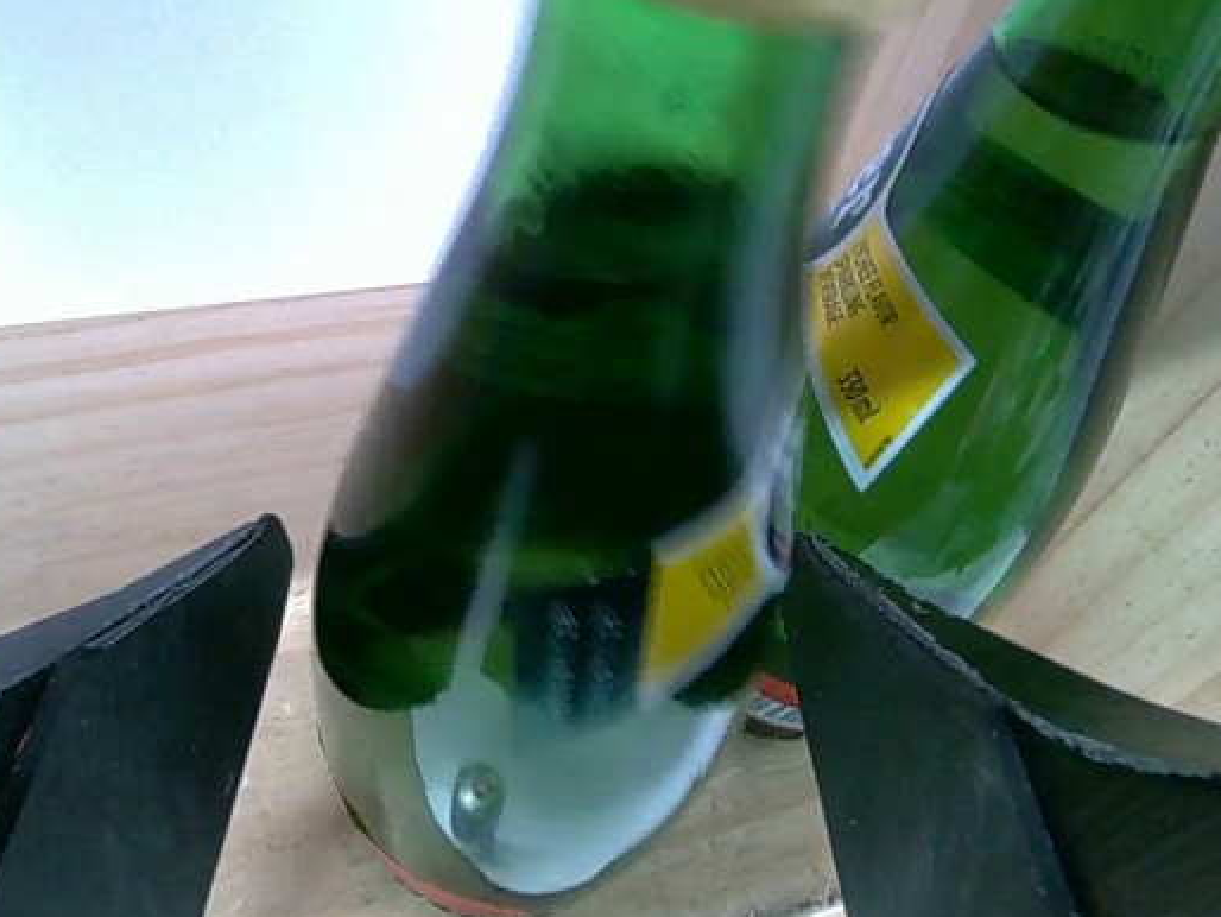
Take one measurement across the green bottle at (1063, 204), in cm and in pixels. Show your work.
Physical span: about 3.9 cm
Edges: (901, 132), (1174, 254)
Span in the image = sqrt((1174 - 901)^2 + (254 - 132)^2) = 299 px
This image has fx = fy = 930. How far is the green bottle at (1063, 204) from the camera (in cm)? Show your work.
Distance from the camera = focal length * physical span / span in the image = 930 * 3.9 / 299 = 12.1 cm
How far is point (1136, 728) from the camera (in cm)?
7.3
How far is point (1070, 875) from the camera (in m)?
0.065
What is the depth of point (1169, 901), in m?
0.056
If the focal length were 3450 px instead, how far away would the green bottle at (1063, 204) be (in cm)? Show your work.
Distance from the camera = focal length * physical span / span in the image = 3450 * 3.9 / 299 = 45.0 cm
